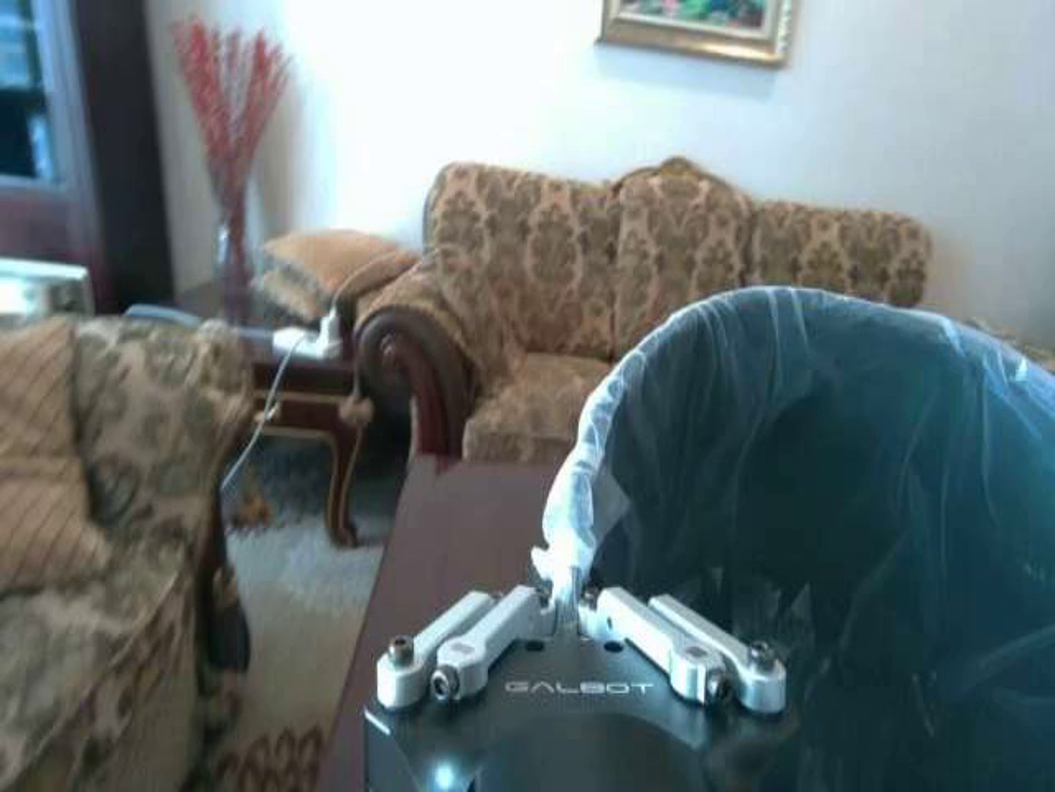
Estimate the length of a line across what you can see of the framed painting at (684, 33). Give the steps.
True size ≈ 79.4 cm
Opposite edges: (602, 33), (790, 33)
Size in the image = 790 - 602 = 188 px
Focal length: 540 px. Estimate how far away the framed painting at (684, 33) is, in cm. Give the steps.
Distance from the camera = focal length × true size / size in the image = 540 × 79.4 / 188 = 228.1 cm
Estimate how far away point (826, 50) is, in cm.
227.4
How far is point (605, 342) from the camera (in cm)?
211.5
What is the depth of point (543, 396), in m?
1.677
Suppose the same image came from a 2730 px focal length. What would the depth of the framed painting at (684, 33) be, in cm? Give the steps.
Distance from the camera = focal length × true size / size in the image = 2730 × 79.4 / 188 = 1153.0 cm
